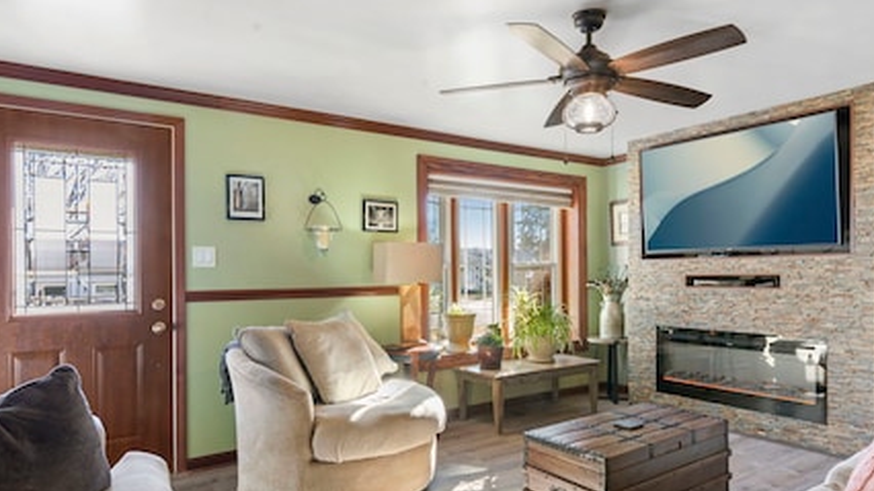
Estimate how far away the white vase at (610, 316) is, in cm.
544.9
